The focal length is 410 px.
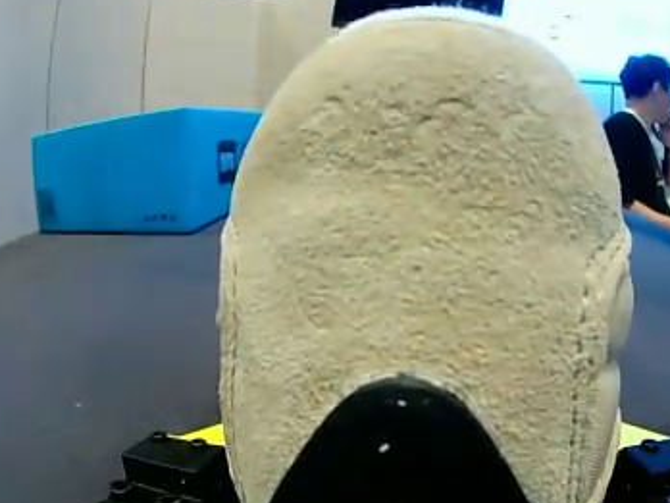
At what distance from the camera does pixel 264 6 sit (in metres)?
2.529

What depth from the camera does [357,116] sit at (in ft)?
0.190

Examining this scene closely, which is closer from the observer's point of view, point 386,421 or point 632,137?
point 386,421

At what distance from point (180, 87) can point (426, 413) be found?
284.2 cm

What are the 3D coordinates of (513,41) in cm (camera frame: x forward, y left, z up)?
(5.4, -2.6, 3.4)

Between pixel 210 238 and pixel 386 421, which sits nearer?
pixel 386 421

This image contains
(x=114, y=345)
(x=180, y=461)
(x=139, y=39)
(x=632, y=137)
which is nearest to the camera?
(x=180, y=461)

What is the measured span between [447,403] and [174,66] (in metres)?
2.856

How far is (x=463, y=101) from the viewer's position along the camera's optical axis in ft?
0.177

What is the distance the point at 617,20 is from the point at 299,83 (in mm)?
2023

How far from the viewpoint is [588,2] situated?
4.497ft

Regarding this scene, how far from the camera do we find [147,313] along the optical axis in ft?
0.829

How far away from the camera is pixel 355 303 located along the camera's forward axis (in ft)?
0.186

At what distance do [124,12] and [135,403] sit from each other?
266.9 centimetres

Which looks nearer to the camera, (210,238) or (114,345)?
(114,345)

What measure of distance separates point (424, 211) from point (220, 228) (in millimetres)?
444

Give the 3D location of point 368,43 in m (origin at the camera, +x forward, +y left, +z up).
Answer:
(0.058, -0.004, 0.032)

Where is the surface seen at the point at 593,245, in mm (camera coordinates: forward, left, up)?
(52, -39, 1)

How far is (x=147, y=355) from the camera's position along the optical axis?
202mm

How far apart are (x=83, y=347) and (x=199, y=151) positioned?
0.298m

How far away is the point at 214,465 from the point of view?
7.5 centimetres

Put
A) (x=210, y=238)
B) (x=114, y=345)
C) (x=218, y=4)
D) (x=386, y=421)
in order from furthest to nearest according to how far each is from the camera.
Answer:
(x=218, y=4) → (x=210, y=238) → (x=114, y=345) → (x=386, y=421)

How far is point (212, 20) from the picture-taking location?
2371 millimetres
